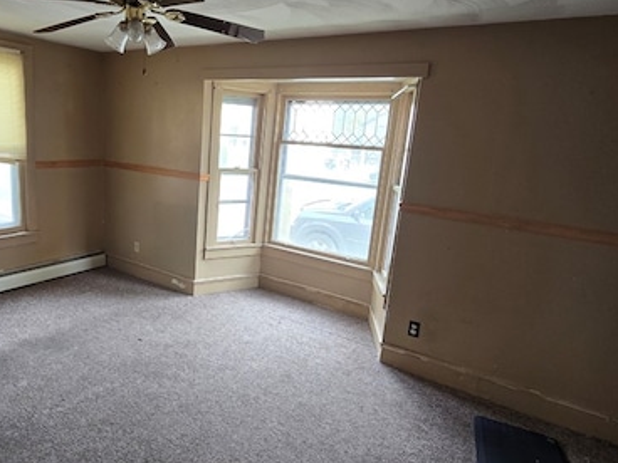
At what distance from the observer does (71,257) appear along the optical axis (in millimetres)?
4226

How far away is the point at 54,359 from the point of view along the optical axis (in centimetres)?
269

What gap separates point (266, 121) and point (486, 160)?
2058mm

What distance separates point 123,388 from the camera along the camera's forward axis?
253 centimetres

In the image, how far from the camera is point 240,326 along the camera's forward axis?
3.61 m

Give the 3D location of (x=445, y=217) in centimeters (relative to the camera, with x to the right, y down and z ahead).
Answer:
(84, -10, 306)

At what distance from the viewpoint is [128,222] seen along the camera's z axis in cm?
436

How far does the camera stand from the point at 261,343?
133 inches

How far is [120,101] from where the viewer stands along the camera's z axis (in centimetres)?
416

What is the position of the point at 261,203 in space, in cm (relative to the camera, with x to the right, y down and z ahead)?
(-53, -28, 437)

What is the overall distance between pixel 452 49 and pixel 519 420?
2307 millimetres

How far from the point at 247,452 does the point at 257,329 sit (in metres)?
1.41

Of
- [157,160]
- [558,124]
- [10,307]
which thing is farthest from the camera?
[157,160]

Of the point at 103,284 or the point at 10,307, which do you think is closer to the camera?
the point at 10,307

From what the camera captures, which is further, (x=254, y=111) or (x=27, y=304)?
(x=254, y=111)

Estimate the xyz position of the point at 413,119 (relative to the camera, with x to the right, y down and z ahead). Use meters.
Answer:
(0.66, -0.76, 3.09)

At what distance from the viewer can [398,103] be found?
3806mm

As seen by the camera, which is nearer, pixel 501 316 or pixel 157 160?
pixel 501 316

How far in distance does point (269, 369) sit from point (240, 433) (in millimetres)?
691

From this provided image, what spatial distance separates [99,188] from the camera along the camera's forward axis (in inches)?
174

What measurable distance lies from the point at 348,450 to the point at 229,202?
2.57 m

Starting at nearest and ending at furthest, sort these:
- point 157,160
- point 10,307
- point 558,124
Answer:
point 558,124 < point 10,307 < point 157,160

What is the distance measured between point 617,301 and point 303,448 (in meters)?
1.90
